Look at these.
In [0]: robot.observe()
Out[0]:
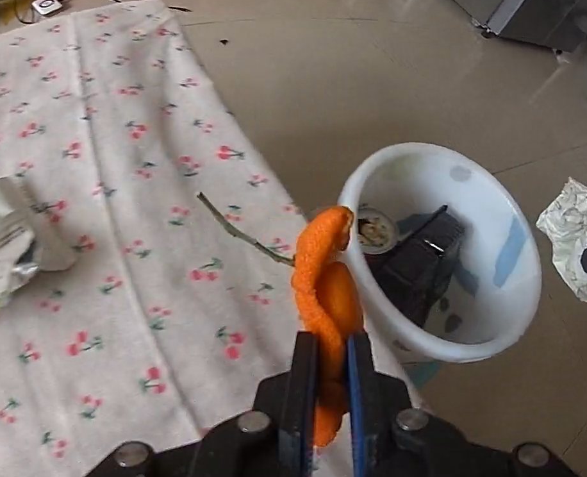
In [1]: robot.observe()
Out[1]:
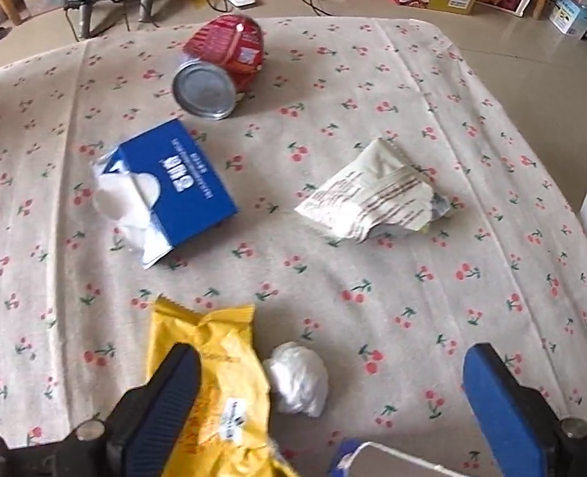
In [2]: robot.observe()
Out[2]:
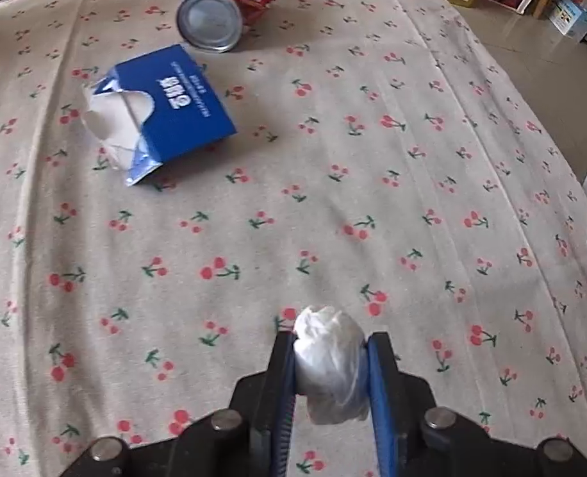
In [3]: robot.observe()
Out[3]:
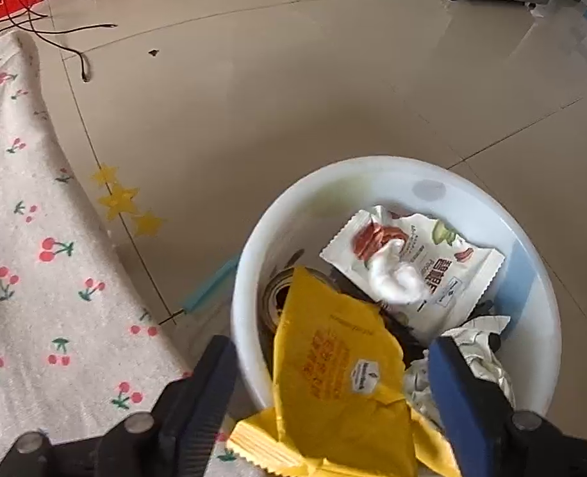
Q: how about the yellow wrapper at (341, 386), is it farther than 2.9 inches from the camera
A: yes
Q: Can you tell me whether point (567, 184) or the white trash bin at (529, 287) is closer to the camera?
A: the white trash bin at (529, 287)
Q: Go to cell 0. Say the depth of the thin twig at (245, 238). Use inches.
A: 9.2 inches
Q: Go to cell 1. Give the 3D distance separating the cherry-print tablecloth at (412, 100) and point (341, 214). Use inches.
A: 6.1 inches
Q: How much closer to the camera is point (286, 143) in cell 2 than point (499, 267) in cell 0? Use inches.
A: 4.3 inches
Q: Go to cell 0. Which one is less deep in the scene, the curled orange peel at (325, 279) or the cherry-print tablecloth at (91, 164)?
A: the curled orange peel
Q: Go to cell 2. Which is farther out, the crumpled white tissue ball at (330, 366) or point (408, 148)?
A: point (408, 148)
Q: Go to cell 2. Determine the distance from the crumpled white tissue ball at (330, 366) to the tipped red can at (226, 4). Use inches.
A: 9.3 inches
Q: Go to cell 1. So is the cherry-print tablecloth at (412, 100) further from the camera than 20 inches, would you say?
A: no
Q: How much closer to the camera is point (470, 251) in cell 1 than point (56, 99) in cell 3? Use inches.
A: 13.4 inches
